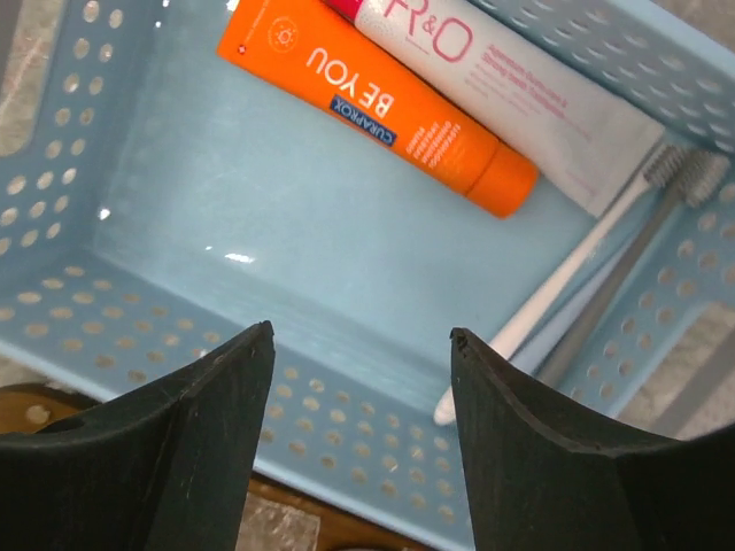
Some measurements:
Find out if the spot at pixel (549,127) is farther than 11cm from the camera yes
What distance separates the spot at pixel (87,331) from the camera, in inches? approximately 8.6in
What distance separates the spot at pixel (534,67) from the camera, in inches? approximately 8.1in
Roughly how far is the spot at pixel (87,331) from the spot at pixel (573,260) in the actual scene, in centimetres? approximately 22.7cm
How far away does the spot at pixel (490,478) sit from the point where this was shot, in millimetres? approximately 93mm
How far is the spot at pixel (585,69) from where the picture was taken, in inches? approximately 8.4in
